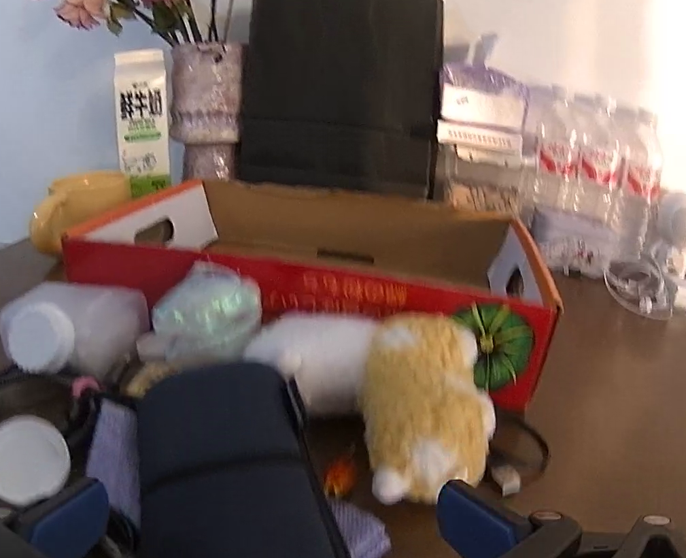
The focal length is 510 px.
| more remote of the spot at [224, 291] and the spot at [372, 501] | the spot at [224, 291] |
| dist the spot at [629, 399] to the spot at [372, 501] | 0.223 meters |
| depth at the spot at [159, 369] | 0.258 meters |
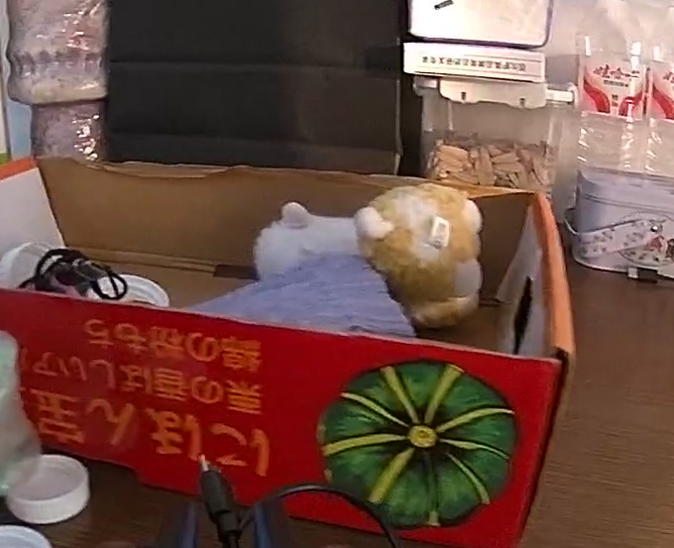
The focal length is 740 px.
| more remote of the spot at [659, 366] and the spot at [38, 182] | the spot at [38, 182] |
| dist the spot at [38, 182] to the spot at [271, 304] | 0.250 meters |
| depth at the spot at [416, 506] | 0.220 meters |
